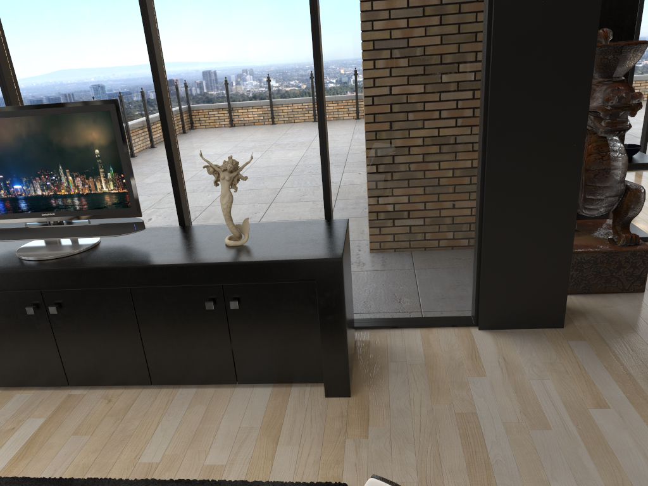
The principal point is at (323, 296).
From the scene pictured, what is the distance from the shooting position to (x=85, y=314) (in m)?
2.81

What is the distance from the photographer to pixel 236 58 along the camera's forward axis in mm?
2916

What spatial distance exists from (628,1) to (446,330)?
8.63 feet

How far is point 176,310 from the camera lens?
2.76 metres

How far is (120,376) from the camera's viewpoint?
9.67 ft

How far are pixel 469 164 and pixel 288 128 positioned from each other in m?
1.00

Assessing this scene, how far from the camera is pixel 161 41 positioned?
9.56 feet

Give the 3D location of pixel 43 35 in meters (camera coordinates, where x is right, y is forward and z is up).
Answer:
(-1.48, 2.95, 1.38)

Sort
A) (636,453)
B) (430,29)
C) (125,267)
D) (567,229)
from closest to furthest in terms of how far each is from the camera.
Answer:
(636,453) → (125,267) → (430,29) → (567,229)

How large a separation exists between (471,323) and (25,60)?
2904 millimetres

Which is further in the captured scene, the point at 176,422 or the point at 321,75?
the point at 321,75

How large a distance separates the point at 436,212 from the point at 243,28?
141cm

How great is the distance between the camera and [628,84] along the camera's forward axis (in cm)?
332

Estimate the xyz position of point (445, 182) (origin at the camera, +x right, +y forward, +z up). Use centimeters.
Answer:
(67, 309, 63)

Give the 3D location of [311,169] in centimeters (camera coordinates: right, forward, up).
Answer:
(-7, 312, 71)

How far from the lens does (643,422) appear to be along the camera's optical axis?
8.03 ft

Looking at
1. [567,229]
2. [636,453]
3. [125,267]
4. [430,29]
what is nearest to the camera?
[636,453]

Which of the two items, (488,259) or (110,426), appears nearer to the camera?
(110,426)

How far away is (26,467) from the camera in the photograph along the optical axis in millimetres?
2463

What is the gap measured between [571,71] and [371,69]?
98 cm

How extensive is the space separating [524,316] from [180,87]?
2.32 m

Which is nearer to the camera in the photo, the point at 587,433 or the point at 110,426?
the point at 587,433

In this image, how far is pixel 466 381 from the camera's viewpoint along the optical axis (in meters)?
2.83
